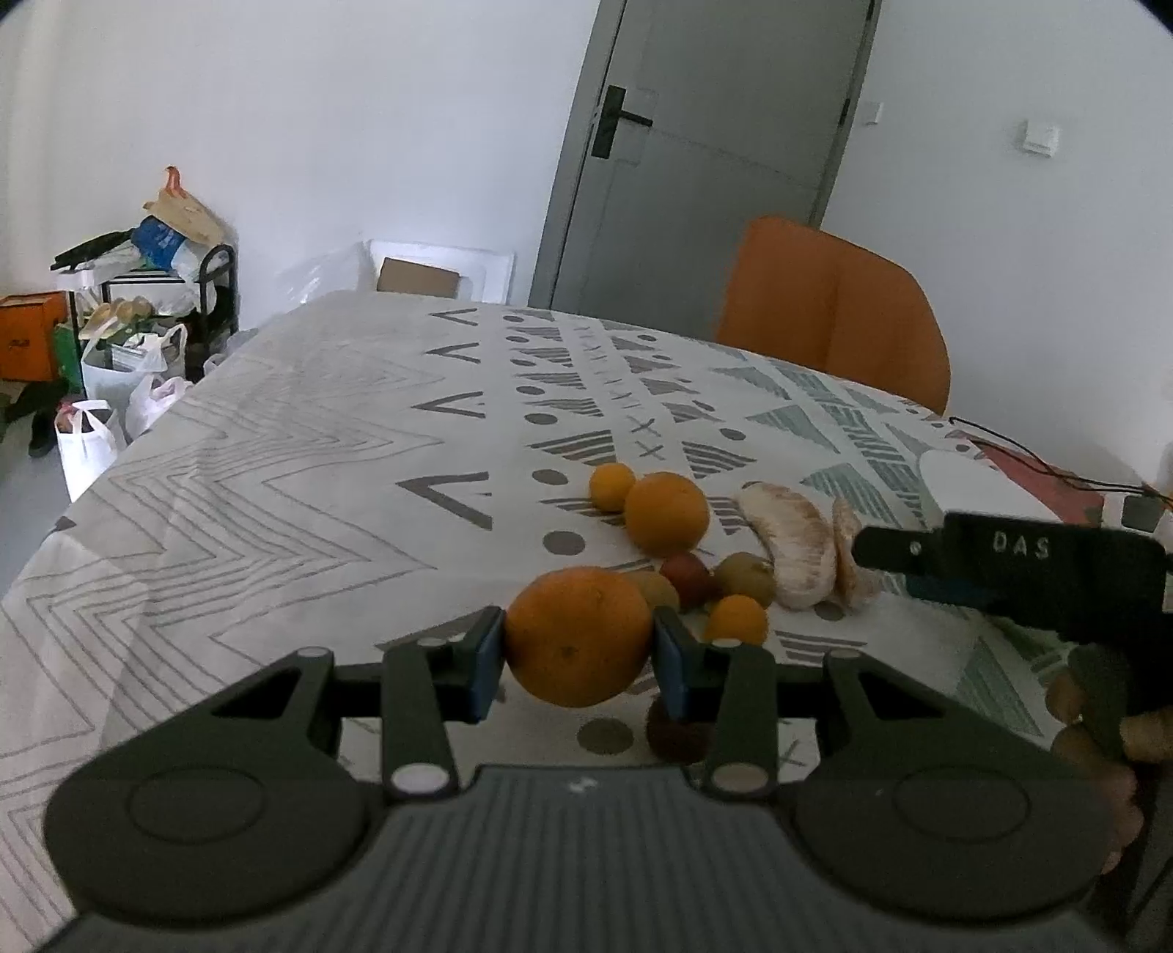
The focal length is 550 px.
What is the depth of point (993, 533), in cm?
14.3
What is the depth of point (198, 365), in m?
1.315
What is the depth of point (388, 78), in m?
1.171
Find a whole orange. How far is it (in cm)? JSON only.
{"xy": [576, 627], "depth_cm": 12.4}
